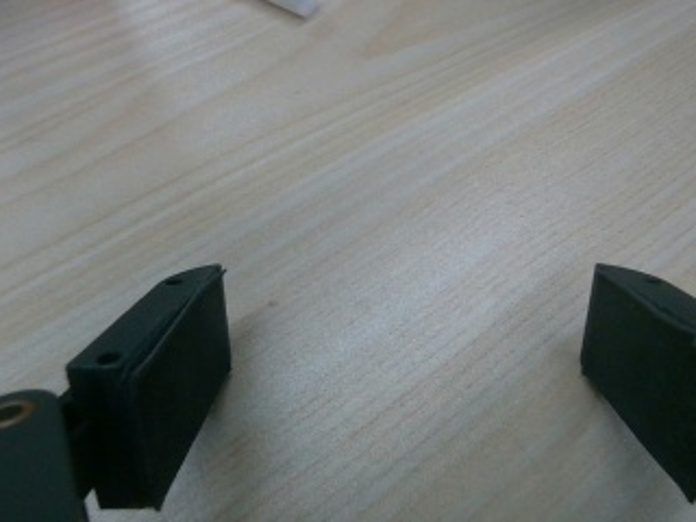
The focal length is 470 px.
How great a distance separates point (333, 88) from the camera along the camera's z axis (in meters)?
0.146

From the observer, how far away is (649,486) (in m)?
0.091

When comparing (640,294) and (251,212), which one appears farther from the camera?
(251,212)

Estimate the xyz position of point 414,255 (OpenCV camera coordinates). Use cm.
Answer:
(1.7, -0.1, 11.7)

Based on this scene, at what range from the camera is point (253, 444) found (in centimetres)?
9.7

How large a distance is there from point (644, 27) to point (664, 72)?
0.076ft

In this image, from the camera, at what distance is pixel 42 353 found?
0.352 feet

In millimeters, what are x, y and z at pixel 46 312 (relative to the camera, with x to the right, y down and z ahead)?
(-70, 12, 112)

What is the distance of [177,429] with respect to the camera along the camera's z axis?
72 millimetres

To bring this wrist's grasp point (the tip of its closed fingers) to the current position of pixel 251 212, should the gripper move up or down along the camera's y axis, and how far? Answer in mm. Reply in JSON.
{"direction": "up", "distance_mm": 20}

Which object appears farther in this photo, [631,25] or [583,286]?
[631,25]

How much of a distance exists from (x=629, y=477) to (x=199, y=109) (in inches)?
5.66

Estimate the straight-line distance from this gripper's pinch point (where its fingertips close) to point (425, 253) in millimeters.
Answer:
11

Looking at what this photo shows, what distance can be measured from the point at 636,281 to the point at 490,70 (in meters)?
0.097

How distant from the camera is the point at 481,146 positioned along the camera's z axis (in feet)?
0.441

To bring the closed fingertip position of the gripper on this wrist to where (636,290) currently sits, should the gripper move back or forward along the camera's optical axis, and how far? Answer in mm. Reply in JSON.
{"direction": "back", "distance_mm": 37}

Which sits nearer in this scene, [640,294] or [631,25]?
[640,294]

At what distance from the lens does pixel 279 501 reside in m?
0.092

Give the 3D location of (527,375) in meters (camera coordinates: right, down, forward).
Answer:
(0.040, 0.025, 0.102)

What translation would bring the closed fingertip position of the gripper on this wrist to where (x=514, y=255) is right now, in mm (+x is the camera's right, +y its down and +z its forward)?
(26, -9, 4)

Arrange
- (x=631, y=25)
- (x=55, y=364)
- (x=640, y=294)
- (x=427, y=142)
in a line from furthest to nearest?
(x=631, y=25), (x=427, y=142), (x=55, y=364), (x=640, y=294)

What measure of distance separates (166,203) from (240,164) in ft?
0.073

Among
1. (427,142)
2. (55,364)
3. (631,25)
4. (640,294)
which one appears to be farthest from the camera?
(631,25)

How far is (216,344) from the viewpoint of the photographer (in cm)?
8.5

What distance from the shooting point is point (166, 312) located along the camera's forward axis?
0.239 ft

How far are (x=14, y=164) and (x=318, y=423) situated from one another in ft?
0.363

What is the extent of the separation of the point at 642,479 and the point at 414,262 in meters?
0.066
